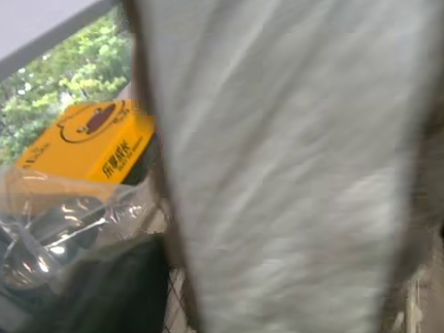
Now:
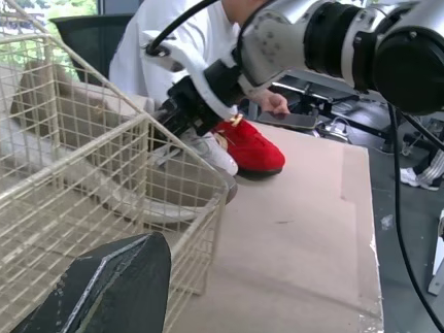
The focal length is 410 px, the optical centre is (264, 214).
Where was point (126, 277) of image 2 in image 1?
on the gripper
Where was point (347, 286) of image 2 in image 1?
out of view
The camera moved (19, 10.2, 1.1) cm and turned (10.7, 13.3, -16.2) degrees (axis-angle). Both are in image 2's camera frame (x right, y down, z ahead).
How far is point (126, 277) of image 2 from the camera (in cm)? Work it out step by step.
Match in image 1: it moves with the camera, so can't triangulate
Depth ≈ 7.2 cm
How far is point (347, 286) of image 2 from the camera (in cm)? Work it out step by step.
Match in image 1: out of view, so can't triangulate
Depth ≈ 37.1 cm
